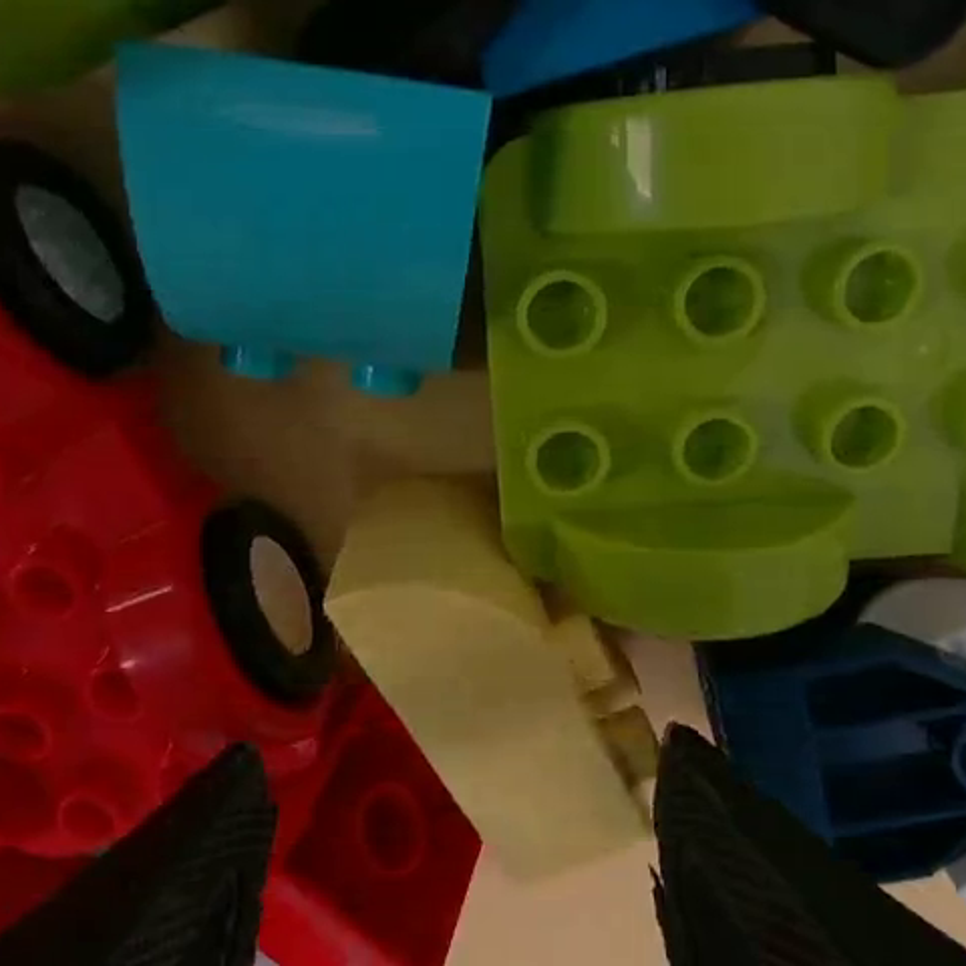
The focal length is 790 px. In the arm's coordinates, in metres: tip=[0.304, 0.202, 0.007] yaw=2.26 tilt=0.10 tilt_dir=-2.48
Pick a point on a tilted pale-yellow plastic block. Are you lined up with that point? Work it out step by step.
Tilted pale-yellow plastic block: at (481, 705)
Spot straight below the gripper: (462, 775)
Offset right in the image ≈ 0.002 m
Offset up in the image ≈ 0.012 m
Image right, in the arm's axes = (cos(yaw), sin(yaw)) = (cos(2.26), sin(2.26)) = (-0.636, 0.772)
Image up, in the arm's axes = (-sin(yaw), cos(yaw)) = (-0.772, -0.636)
Move = offset right × image right + offset up × image up = 0.002 × (-0.636, 0.772) + 0.012 × (-0.772, -0.636) = (-0.011, -0.006) m
Goal = tip + move = (0.304, 0.202) + (-0.011, -0.006) = (0.293, 0.196) m
Distance to move = √((-0.011)² + (-0.006)²) = 0.013 m
Lined up (within 0.02 m)? 0.013 < 0.02, so yes
